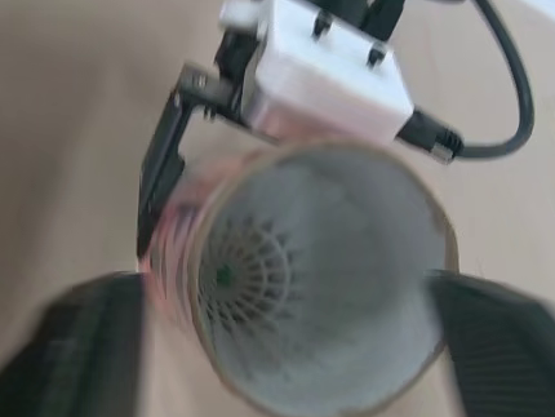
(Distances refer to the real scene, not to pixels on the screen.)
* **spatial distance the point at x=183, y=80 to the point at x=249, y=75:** 5 centimeters
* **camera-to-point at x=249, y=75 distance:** 15 centimeters
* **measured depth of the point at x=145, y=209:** 20 centimeters
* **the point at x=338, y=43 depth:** 15 centimeters
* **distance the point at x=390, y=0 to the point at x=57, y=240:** 18 centimeters
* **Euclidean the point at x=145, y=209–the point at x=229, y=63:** 7 centimeters
